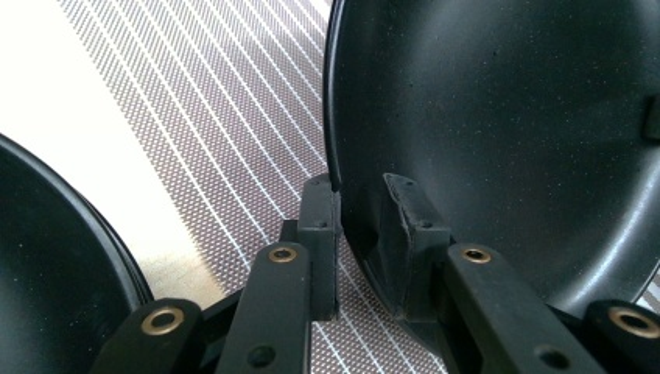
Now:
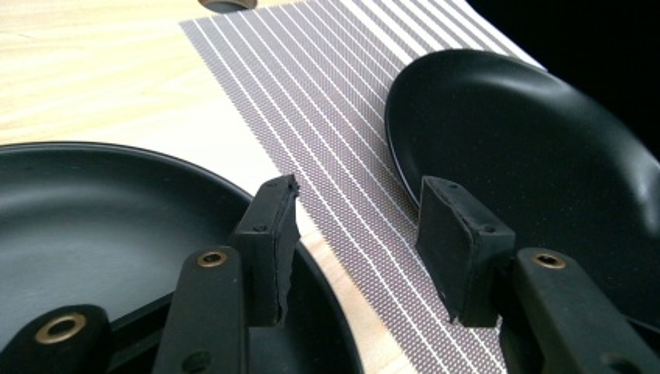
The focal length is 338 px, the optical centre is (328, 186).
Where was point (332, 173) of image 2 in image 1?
[206, 137]
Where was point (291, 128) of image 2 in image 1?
[160, 76]
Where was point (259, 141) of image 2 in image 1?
[109, 88]
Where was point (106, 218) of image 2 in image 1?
out of view
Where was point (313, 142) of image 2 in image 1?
[187, 96]
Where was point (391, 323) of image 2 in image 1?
hidden
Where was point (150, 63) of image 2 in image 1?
out of view
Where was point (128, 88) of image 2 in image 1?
out of view
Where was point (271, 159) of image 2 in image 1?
[123, 114]
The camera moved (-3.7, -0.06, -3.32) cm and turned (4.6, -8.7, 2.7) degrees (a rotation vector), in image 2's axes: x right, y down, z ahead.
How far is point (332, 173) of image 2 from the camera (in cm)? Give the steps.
Same point in image 1: (206, 137)
Lens distortion: small
Corrected for the turn = (206, 137) rotated by (-4.6, 8.7, -2.7) degrees = (261, 170)
Disparity in x = 261 - 332 = -71 px
Pixels from centre = 261 - 328 = -67 px
Depth = (focal length * move right - pixels from centre * move ahead) / disparity = (338 * (-3.7) - (-67) * (-3.32)) / (-71) = (-1250.6 - 222.44) / (-71) = -1473.04 / (-71) = 20.7 cm
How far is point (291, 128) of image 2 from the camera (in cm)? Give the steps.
Same point in image 1: (160, 76)
Lens distortion: small
Corrected for the turn = (160, 76) rotated by (-4.6, 8.7, -2.7) degrees = (219, 117)
Disparity in x = 219 - 291 = -72 px
Pixels from centre = 219 - 328 = -109 px
Depth = (focal length * move right - pixels from centre * move ahead) / disparity = (338 * (-3.7) - (-109) * (-3.32)) / (-72) = (-1250.6 - 361.88) / (-72) = -1612.48 / (-72) = 22.4 cm
